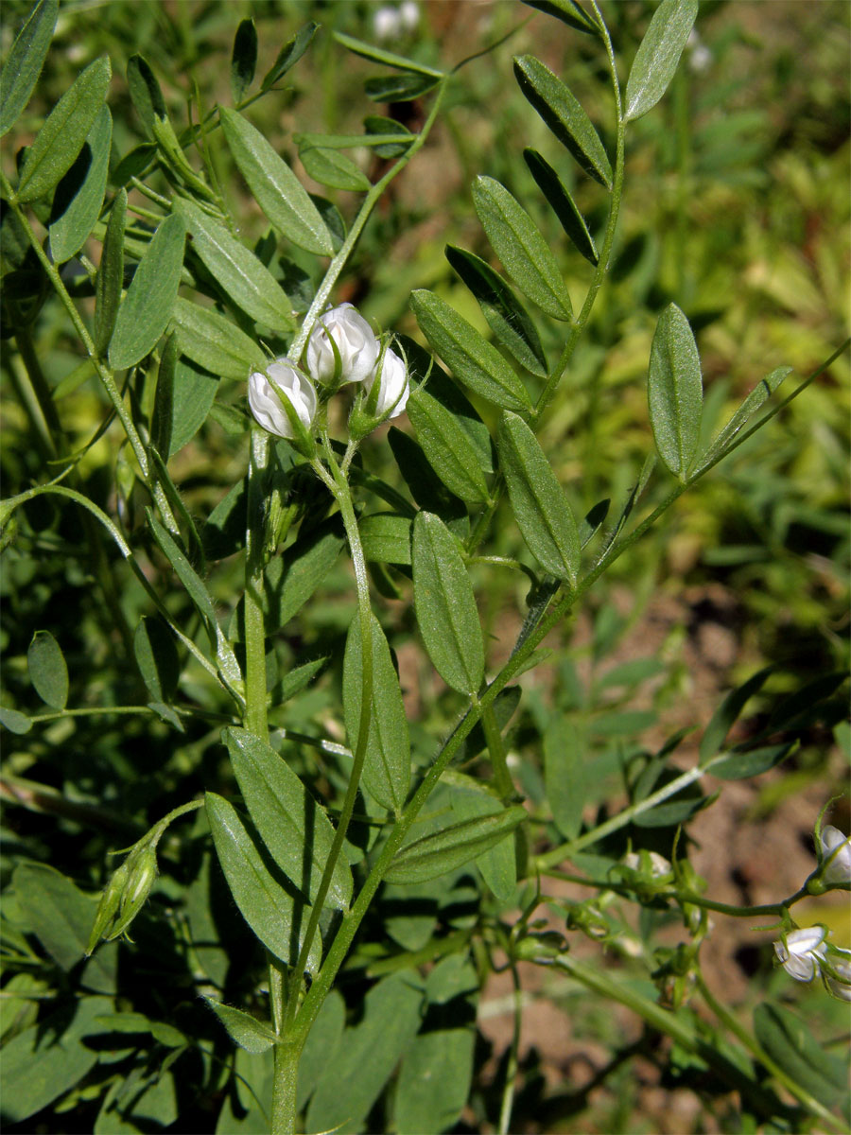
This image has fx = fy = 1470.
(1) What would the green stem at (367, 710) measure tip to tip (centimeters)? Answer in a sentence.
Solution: That's around 4.4 cm.
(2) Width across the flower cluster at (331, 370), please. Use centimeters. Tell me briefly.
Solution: Probably around 1.2 cm.
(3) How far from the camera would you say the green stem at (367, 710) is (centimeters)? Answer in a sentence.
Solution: The depth is 10.7 cm.
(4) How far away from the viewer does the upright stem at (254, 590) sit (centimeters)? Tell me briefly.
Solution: Around 12.2 cm.
